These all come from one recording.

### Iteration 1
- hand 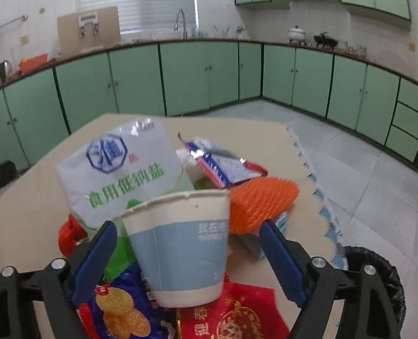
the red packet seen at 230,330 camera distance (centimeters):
11.7
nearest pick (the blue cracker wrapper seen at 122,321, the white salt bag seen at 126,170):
blue cracker wrapper

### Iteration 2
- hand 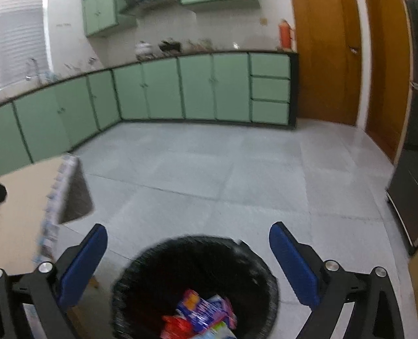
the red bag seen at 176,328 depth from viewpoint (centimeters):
38.6
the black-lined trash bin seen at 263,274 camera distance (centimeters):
37.4
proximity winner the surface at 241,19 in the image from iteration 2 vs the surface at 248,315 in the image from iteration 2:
surface at 248,315 in the image from iteration 2
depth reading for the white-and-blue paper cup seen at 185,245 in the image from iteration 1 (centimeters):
12.6
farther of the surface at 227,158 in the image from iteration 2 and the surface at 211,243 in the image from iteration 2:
surface at 227,158 in the image from iteration 2
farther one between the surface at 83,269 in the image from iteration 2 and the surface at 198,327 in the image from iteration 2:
surface at 198,327 in the image from iteration 2
